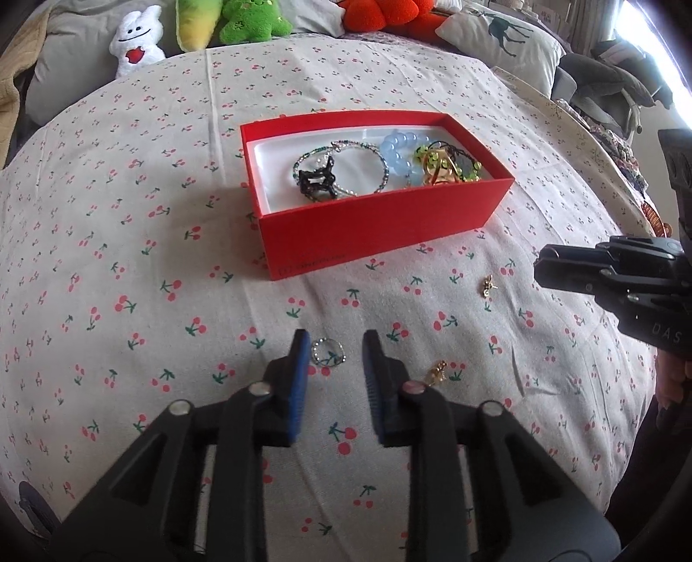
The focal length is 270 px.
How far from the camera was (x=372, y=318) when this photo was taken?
15.0 centimetres

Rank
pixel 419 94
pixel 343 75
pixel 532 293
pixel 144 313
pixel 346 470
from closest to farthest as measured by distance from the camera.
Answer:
pixel 346 470, pixel 144 313, pixel 532 293, pixel 343 75, pixel 419 94

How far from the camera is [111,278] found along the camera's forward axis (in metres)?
0.134

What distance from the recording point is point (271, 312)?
14.3 centimetres

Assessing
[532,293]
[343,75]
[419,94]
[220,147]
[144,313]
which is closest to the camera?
[144,313]

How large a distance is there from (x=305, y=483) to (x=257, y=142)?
8.03 inches

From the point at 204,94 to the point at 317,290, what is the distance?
0.973 ft

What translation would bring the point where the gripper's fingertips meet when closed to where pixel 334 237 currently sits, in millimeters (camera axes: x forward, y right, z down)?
(10, 0, -54)

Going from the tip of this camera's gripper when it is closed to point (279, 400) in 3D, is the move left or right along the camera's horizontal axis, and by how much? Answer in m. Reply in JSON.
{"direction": "left", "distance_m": 0.017}

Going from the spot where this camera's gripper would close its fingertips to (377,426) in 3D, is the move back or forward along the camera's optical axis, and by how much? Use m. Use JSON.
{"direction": "back", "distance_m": 0.060}

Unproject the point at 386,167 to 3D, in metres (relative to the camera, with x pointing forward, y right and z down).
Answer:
(0.156, 0.033, -0.066)

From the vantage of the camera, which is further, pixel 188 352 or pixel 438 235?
pixel 438 235

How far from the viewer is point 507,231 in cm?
19.6

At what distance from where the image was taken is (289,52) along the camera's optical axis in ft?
0.951

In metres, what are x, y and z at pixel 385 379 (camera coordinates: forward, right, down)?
(0.081, 0.017, 0.035)

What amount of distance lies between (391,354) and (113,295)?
0.177 m

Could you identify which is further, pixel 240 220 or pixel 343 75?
pixel 343 75

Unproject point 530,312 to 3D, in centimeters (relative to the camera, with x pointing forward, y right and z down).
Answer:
(15.8, 14.6, 3.0)

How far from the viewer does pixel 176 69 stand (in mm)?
249

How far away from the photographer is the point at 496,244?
0.186m

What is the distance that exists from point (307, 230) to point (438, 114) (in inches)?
6.56

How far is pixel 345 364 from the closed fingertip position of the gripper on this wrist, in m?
0.016

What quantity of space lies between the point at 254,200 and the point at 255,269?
0.051 meters

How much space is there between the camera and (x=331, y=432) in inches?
4.48

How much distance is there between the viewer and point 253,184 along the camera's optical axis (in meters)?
0.122

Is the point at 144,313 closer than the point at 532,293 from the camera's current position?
Yes

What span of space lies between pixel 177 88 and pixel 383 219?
33.4cm
